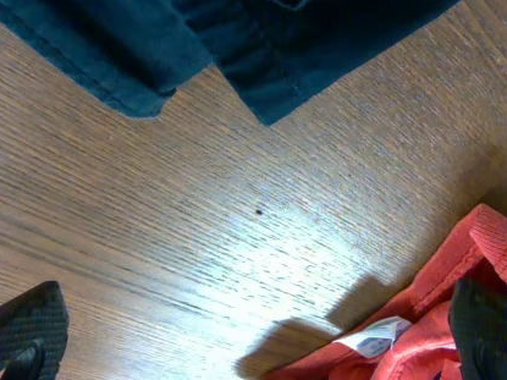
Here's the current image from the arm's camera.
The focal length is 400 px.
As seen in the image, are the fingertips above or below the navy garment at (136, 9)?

below

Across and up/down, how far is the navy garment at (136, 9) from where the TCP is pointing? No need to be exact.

27 millimeters left and 64 millimeters up

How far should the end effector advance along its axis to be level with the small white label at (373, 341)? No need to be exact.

71 millimeters

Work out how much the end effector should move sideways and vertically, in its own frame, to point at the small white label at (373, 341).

58 millimeters right and 100 millimeters down

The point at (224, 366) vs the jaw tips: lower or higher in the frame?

lower

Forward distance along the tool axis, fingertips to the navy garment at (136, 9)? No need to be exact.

25 millimeters

